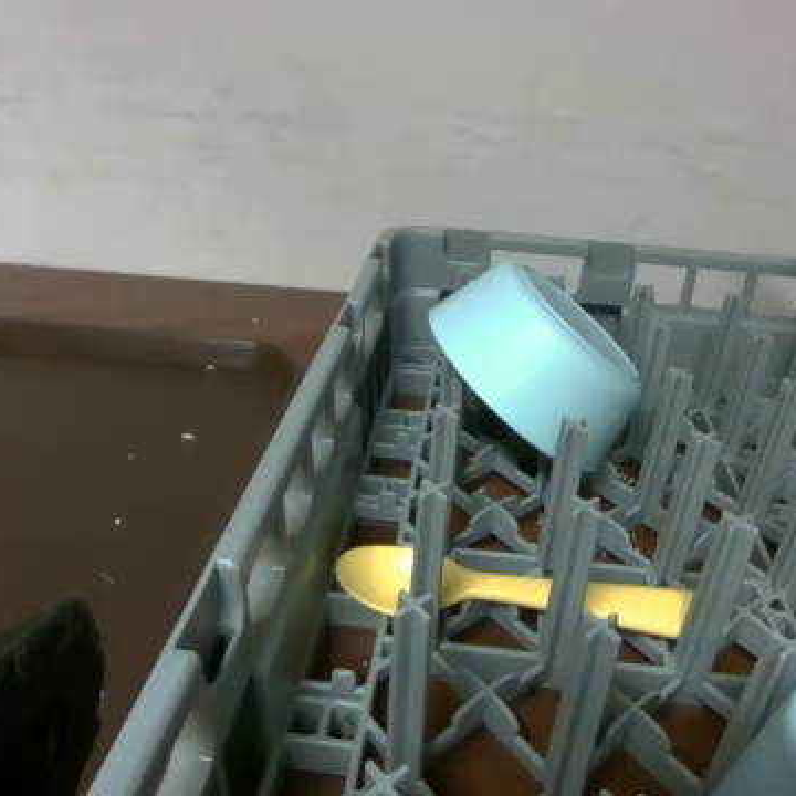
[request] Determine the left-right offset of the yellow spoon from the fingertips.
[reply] 2.8 centimetres left
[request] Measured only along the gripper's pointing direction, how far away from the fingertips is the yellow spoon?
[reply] 17.1 centimetres
